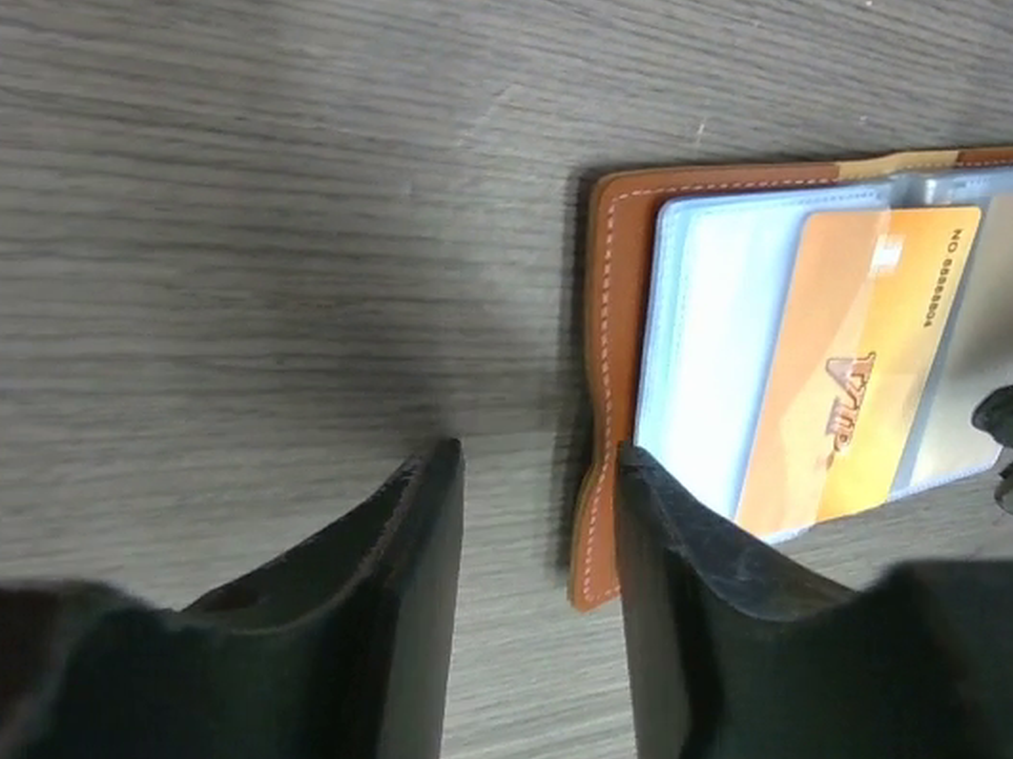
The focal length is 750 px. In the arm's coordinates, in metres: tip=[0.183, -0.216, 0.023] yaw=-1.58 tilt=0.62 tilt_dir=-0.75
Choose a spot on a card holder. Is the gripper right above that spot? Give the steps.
Card holder: pixel (624, 203)
Where the gripper would land: (513, 434)
Error right in the picture ≈ 0.020 m
Error up in the picture ≈ 0.048 m
Picture right, in the arm's axes = (cos(yaw), sin(yaw)) = (cos(-1.58), sin(-1.58)) = (-0.009, -1.000)
Picture up, in the arm's axes = (-sin(yaw), cos(yaw)) = (1.000, -0.009)
Move = error right * picture right + error up * picture up = 0.020 * (-0.009, -1.000) + 0.048 * (1.000, -0.009) = (0.048, -0.020) m
Goal = tip + move = (0.183, -0.216) + (0.048, -0.020) = (0.231, -0.236) m
Length of the move = sqrt(0.048^2 + (-0.020)^2) = 0.052 m
Lined up (within 0.02 m)? 0.052 >= 0.02, so no
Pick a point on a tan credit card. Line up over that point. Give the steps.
Tan credit card: pixel (876, 273)
Where the gripper would land: (513, 434)
Error right in the picture ≈ 0.086 m
Error up in the picture ≈ 0.028 m
Picture right, in the arm's axes = (cos(yaw), sin(yaw)) = (cos(-1.58), sin(-1.58)) = (-0.009, -1.000)
Picture up, in the arm's axes = (-sin(yaw), cos(yaw)) = (1.000, -0.009)
Move = error right * picture right + error up * picture up = 0.086 * (-0.009, -1.000) + 0.028 * (1.000, -0.009) = (0.027, -0.086) m
Goal = tip + move = (0.183, -0.216) + (0.027, -0.086) = (0.210, -0.302) m
Length of the move = sqrt(0.027^2 + (-0.086)^2) = 0.090 m
Lined up before the move (within 0.02 m)? 0.090 >= 0.02, so no
